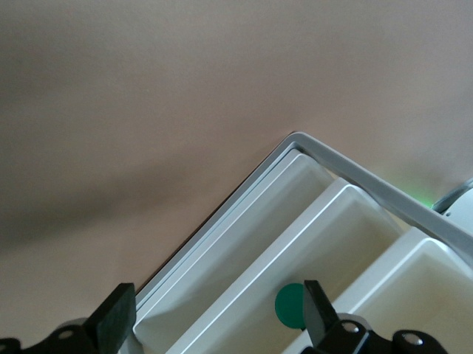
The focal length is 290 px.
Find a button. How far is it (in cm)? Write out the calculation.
Location: (289, 307)
Edge pixels: (288, 284), (290, 327)
Span in pixels = √((290 − 288)² + (327 − 284)²) = 43 px
Physical span ≈ 3.7 cm
Distance = focal length × physical span / span in pixels = 290 × 3.7 / 43 = 25.0 cm
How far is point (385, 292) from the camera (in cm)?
18.9
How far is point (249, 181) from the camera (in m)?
0.295
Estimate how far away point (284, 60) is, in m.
0.246
